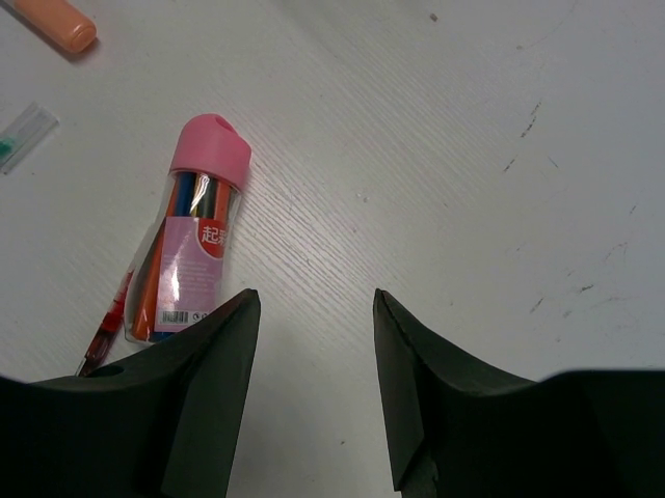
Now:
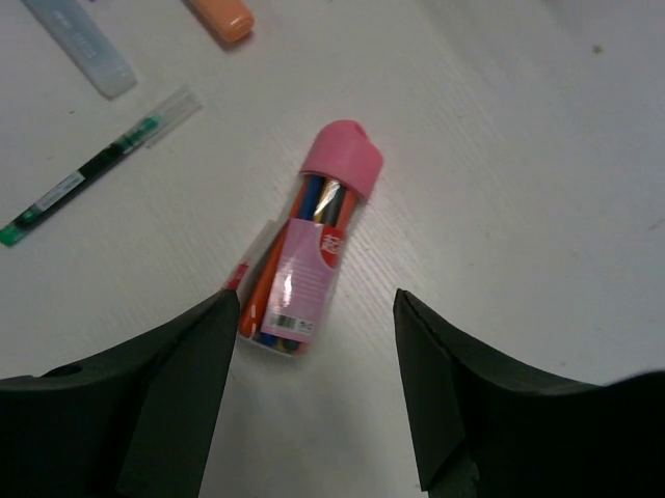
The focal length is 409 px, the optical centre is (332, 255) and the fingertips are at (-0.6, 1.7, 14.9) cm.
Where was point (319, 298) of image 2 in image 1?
[209, 288]
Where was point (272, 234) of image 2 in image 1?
[152, 237]
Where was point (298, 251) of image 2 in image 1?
[180, 248]
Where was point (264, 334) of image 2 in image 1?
[158, 333]
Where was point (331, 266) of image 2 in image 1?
[215, 255]
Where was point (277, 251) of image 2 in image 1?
[159, 251]
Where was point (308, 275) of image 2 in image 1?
[193, 268]
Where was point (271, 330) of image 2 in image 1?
[165, 327]
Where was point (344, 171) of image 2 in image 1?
[211, 164]
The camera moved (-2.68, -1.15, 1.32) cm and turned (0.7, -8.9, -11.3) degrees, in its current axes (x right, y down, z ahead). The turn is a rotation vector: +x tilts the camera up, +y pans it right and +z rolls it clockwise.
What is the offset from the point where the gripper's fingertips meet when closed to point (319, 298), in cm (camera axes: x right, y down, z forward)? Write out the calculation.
In image 1: (209, 288)
Lens distortion: small
Without the rotation = (209, 288) rotated by (-0.7, 8.9, 11.3) degrees = (271, 274)
Shift in x = 271 - 319 = -48 px
Pixels from centre = 271 - 332 = -61 px
Depth = (focal length · move right - pixels from centre · move ahead) / shift = (409 · (-2.68) - (-61) · 1.32) / (-48) = (-1096.12 - (-80.52)) / (-48) = -1015.6 / (-48) = 21.2 cm
Right of the camera = (x - centre x) · depth / focal length = (319 - 332) · 21.2 / 409 = -0.7 cm
Down from the camera = (y - centre y) · depth / focal length = (298 - 255) · 21.2 / 409 = 2.2 cm
Offset = (right, down, depth) - fingertips = (-0.7, 2.2, 21.2) - (-0.6, 1.7, 14.9) = (-0.1, 0.5, 6.3) cm
Is that point where the fingertips would close? no
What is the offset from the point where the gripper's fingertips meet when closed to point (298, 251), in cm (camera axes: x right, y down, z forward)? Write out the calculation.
In image 1: (180, 248)
Lens distortion: small
Without the rotation = (180, 248) rotated by (-0.7, 8.9, 11.3) degrees = (252, 231)
Shift in x = 252 - 298 = -46 px
Pixels from centre = 252 - 332 = -80 px
Depth = (focal length · move right - pixels from centre · move ahead) / shift = (409 · (-2.68) - (-80) · 1.32) / (-46) = (-1096.12 - (-105.6)) / (-46) = -990.52 / (-46) = 21.5 cm
Right of the camera = (x - centre x) · depth / focal length = (298 - 332) · 21.5 / 409 = -1.8 cm
Down from the camera = (y - centre y) · depth / focal length = (251 - 255) · 21.5 / 409 = -0.2 cm
Offset = (right, down, depth) - fingertips = (-1.8, -0.2, 21.5) - (-0.6, 1.7, 14.9) = (-1.2, -1.9, 6.6) cm
Is that point where the fingertips would close? no
